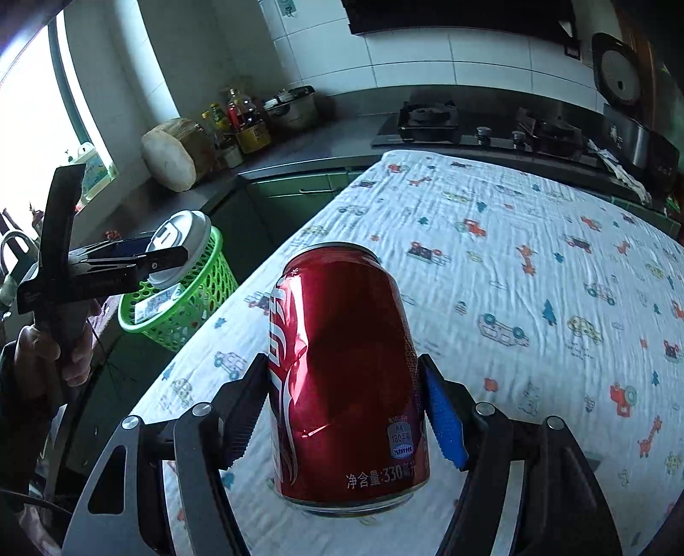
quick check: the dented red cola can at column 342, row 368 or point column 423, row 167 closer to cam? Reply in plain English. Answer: Of point column 423, row 167 and the dented red cola can at column 342, row 368, the one nearer the lens is the dented red cola can at column 342, row 368.
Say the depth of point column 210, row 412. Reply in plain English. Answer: Relative to the camera, point column 210, row 412 sits at a depth of 7.0 centimeters.
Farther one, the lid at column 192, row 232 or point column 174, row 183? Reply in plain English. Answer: Of the lid at column 192, row 232 and point column 174, row 183, the one sitting further away is point column 174, row 183.
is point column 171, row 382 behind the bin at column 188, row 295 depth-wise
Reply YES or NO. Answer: NO.
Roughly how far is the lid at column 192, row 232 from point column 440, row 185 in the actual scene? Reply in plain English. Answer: A string stretched from the lid at column 192, row 232 to point column 440, row 185 would measure 38.2 centimeters.
